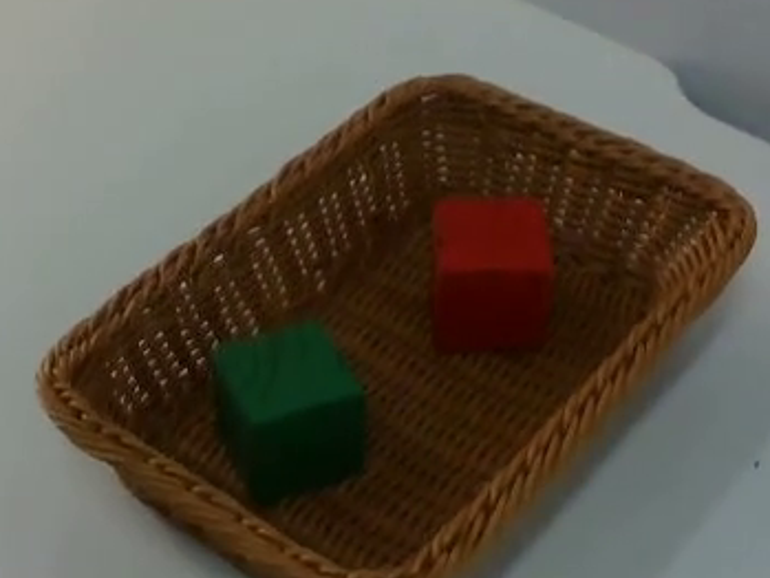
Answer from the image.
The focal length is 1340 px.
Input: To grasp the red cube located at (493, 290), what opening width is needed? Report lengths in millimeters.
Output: about 50 mm
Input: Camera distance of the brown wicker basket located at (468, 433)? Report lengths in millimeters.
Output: about 583 mm
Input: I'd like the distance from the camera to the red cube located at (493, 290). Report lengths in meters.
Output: about 0.585 m
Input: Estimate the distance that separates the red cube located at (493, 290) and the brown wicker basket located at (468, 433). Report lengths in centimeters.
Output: about 6.3 cm
